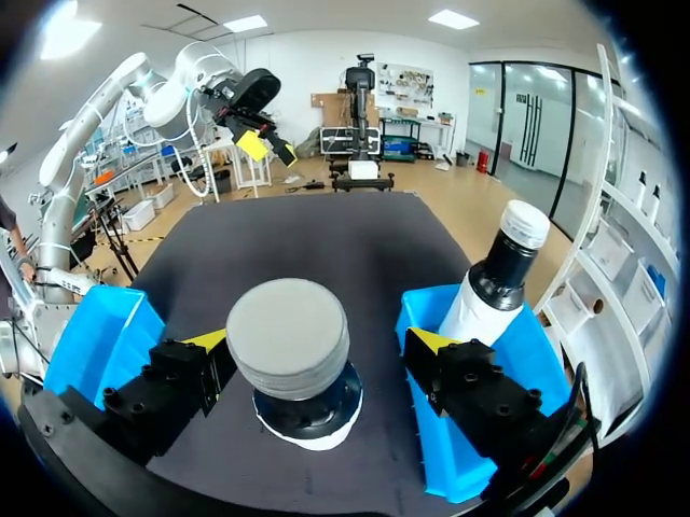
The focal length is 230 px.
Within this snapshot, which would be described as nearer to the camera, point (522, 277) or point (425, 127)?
point (522, 277)

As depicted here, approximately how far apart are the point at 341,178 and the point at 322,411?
2.504 meters

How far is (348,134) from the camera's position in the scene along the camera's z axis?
309.0 centimetres

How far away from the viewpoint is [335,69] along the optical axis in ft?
9.744

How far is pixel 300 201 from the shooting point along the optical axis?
58.1cm

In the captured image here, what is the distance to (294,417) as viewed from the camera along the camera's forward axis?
7.9 cm

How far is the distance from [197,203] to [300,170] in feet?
4.880

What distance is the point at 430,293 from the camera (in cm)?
23.9

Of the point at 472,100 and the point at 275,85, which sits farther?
the point at 472,100

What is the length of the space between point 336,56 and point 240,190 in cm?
284.8

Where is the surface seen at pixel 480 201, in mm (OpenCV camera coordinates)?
(1826, -623, 2349)

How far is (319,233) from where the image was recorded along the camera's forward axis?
18.30 inches

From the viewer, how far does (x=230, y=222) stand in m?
0.510

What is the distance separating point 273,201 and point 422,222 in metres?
0.381

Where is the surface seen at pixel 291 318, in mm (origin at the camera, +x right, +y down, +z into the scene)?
(-12, 20, 65)

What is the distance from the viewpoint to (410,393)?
0.210 m

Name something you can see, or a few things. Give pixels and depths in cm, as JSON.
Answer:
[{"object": "cap", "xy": [288, 336], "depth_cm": 6.0}]
